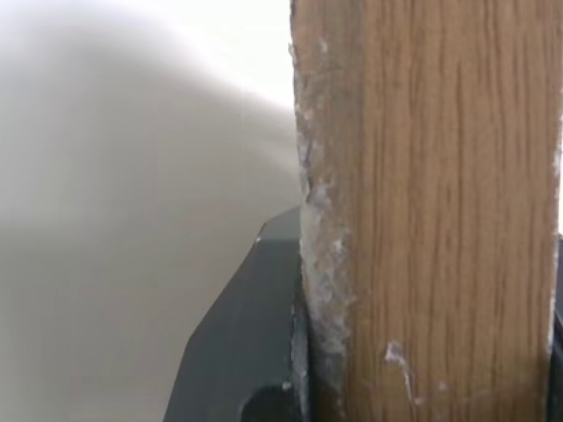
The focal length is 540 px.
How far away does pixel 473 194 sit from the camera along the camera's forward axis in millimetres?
58

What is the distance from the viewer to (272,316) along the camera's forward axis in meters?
0.07

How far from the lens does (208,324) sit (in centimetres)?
6.6

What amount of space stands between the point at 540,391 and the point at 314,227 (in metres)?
0.03

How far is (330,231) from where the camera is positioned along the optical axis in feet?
0.20

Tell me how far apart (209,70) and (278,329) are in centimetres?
12.5

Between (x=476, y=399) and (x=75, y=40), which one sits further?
(x=75, y=40)

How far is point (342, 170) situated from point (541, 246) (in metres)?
0.02

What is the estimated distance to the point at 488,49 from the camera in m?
0.06

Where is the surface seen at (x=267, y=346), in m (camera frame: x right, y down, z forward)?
(-0.001, 0.015, 0.061)

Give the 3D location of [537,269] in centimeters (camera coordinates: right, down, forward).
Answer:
(2.9, 0.7, 5.8)

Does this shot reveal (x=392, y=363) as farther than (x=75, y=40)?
No

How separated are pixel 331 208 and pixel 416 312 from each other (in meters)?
0.01

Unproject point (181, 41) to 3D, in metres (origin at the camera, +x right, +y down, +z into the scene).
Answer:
(-0.031, -0.053, 0.169)

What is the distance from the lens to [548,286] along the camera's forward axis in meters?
0.06

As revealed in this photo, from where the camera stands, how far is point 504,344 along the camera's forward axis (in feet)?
0.20

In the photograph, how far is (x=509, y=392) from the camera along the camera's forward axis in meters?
0.06

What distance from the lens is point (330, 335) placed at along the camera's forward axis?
62 mm

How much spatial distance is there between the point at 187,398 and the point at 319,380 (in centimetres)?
1.5
